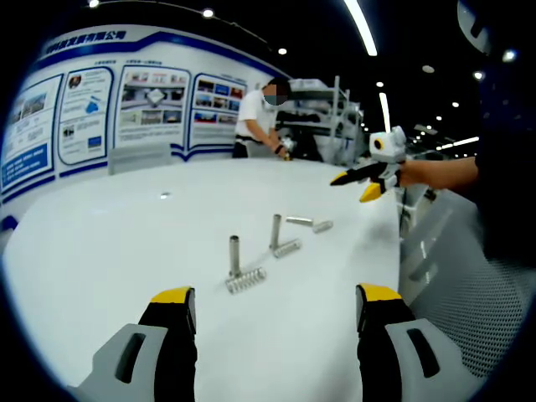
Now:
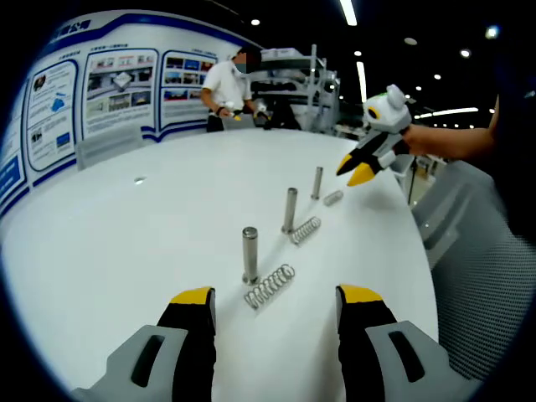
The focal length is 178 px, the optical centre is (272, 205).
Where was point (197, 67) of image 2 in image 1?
[227, 92]
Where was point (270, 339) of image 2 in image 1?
[235, 314]
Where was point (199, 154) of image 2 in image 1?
[220, 179]
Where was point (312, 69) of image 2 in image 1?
[335, 101]
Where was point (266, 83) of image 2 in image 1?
[292, 113]
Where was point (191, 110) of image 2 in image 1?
[219, 134]
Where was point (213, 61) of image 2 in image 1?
[242, 88]
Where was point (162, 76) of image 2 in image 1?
[194, 98]
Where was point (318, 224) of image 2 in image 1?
[300, 245]
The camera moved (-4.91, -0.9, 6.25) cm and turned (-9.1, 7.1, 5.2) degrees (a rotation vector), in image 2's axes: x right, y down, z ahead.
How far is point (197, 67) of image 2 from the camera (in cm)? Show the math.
Same point in image 1: (227, 92)
Lens distortion: too large to triangulate
Depth: about 178.2 cm
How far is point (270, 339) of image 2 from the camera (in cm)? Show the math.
Same point in image 1: (235, 314)
Lens distortion: too large to triangulate
Depth: about 10.7 cm
